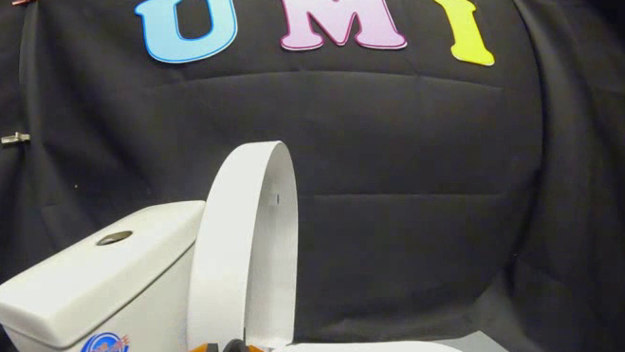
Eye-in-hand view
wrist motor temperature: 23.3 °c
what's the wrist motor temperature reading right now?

23.3 °c

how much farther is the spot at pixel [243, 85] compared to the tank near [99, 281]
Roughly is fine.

About 0.55 metres.

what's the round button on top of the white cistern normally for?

flushing the toilet

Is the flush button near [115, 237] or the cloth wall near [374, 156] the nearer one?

I'd say the flush button.

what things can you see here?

there's a white toilet with its lid or seat up, a black cloth backdrop, some colourful letters and a bit of the gripper at the bottom edge.

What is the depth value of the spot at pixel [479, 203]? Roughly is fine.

Looks like 0.85 metres.

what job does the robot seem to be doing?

something with the toilet, maybe moving its lid or seat

